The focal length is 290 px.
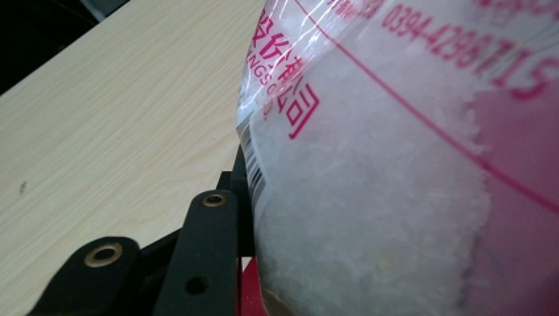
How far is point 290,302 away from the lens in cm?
6.6

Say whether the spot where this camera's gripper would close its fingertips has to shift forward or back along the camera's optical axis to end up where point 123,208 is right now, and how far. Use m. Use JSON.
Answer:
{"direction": "forward", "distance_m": 0.106}

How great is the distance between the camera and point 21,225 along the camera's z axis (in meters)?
0.243

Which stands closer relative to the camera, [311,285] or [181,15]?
[311,285]

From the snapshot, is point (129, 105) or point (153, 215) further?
point (129, 105)

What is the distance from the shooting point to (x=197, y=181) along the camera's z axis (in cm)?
21.3

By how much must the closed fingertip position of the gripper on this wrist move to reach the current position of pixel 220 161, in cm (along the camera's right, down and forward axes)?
(-5.4, -0.5, 10.2)

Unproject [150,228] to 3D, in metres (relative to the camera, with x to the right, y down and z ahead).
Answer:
(-0.091, 0.050, 0.203)

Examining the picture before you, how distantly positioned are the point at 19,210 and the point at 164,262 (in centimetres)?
27.5

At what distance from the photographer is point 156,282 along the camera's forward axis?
0.066m

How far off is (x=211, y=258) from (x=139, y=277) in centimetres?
1.8

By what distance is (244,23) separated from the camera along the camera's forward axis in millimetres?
305

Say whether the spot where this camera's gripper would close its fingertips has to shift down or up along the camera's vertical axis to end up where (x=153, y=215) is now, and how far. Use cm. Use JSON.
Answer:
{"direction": "down", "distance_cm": 3.4}

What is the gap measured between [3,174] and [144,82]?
170 millimetres

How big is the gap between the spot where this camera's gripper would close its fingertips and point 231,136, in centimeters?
12.4

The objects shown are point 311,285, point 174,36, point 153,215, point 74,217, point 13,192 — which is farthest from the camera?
point 174,36

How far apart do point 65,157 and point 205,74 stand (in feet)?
0.517

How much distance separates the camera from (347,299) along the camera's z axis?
0.058 meters

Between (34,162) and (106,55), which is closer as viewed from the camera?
(34,162)

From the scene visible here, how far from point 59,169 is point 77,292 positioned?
0.276 metres

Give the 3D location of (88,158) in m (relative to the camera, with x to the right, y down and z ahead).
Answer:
(-0.177, 0.000, 0.264)

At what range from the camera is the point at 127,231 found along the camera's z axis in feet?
0.681

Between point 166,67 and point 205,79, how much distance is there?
0.061m

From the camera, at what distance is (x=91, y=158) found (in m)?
0.262

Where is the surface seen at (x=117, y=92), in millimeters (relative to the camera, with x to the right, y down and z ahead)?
(-174, -71, 307)

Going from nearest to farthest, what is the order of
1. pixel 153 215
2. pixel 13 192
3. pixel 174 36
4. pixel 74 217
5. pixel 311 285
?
1. pixel 311 285
2. pixel 153 215
3. pixel 74 217
4. pixel 13 192
5. pixel 174 36

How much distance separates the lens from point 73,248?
21.4 centimetres
